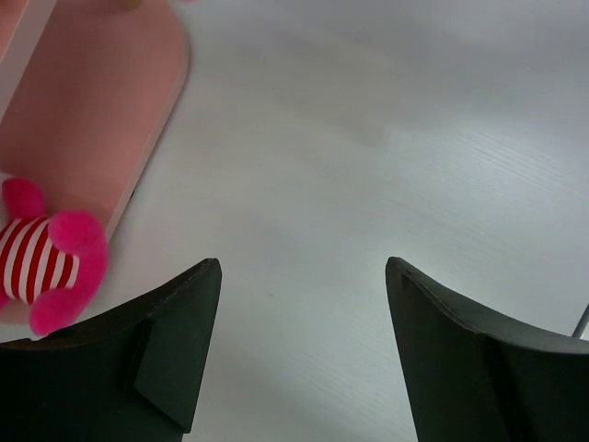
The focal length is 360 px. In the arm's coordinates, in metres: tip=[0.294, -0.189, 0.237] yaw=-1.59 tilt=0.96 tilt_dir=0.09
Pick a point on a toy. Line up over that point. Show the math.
Toy: at (53, 257)
Where the gripper would land: (337, 258)
Offset right in the picture ≈ -0.244 m
Offset up in the picture ≈ 0.002 m
Picture right, in the arm's axes = (cos(yaw), sin(yaw)) = (cos(-1.59), sin(-1.59)) = (-0.019, -1.000)
Picture up, in the arm's axes = (-sin(yaw), cos(yaw)) = (1.000, -0.019)
Move = offset right × picture right + offset up × picture up = -0.244 × (-0.019, -1.000) + 0.002 × (1.000, -0.019) = (0.007, 0.244) m
Target = tip + move = (0.294, -0.189) + (0.007, 0.244) = (0.301, 0.055) m
Length of the move = √(0.007² + 0.244²) = 0.244 m
Lined up already (within 0.02 m)? 0.244 ≥ 0.02, so no
